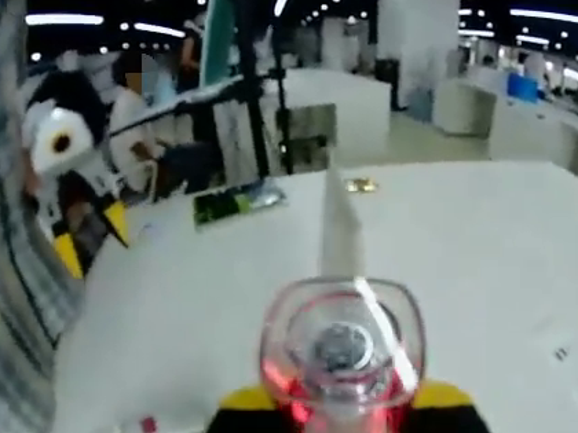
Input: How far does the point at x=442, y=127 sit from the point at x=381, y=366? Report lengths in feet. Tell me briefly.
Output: Best guess: 12.3 feet.
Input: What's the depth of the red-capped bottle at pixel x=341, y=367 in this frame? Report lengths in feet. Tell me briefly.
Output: 0.2 feet from the camera.
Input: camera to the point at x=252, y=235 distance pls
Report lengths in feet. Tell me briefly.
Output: 1.3 feet or so.
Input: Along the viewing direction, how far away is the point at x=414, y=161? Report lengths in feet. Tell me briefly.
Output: Estimated at 7.8 feet.
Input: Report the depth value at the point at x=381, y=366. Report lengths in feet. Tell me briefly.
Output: I'd say 0.2 feet.
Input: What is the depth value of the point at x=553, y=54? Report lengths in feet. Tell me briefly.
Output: It's roughly 8.6 feet from the lens.
